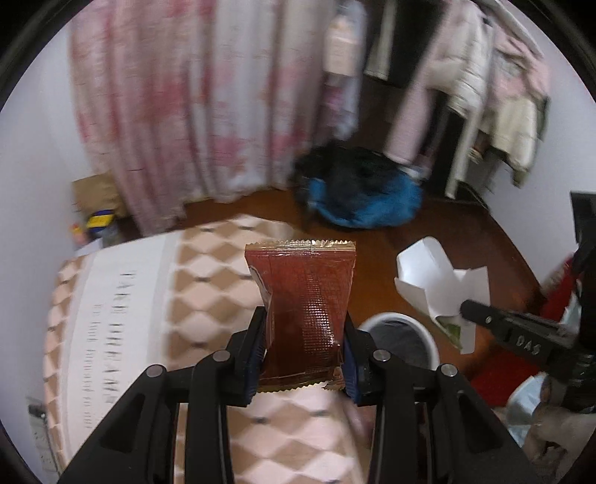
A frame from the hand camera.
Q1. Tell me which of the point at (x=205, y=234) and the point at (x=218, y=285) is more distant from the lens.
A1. point at (x=205, y=234)

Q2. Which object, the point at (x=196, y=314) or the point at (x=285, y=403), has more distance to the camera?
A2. point at (x=196, y=314)

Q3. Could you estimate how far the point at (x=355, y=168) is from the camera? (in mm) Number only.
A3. 943

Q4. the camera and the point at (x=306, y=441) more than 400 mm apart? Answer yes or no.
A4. No

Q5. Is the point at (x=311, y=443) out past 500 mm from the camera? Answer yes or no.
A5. No

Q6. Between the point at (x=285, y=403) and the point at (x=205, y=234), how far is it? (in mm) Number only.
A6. 350

